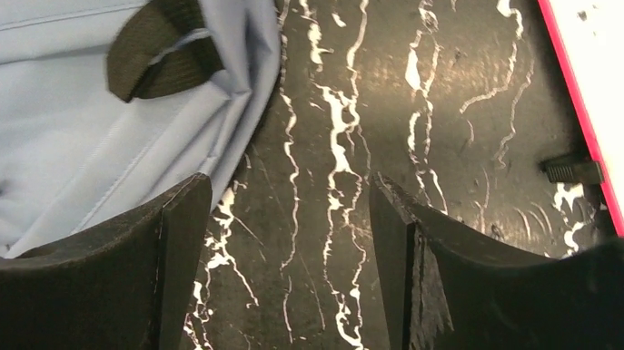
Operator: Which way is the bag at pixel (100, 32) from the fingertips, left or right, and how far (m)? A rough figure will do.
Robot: 0.11 m to the left.
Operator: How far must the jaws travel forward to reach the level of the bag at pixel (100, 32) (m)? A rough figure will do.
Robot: 0.11 m.
